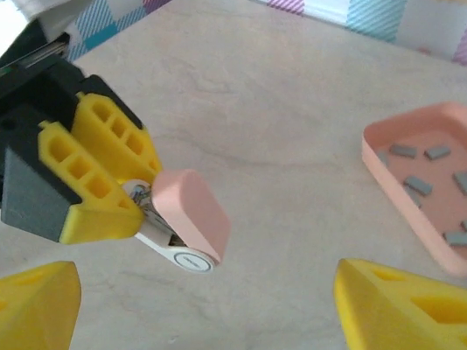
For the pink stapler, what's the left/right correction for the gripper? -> Best guess: 7 millimeters left.
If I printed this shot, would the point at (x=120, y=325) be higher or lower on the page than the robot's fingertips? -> In the shot, the point at (x=120, y=325) appears lower than the robot's fingertips.
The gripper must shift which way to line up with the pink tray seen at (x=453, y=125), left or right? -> Right.
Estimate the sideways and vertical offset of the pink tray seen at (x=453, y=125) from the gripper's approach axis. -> The gripper should go 304 millimeters right and 84 millimeters down.
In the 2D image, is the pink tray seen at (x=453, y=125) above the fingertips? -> Yes.
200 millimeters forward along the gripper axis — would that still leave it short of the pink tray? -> Yes.
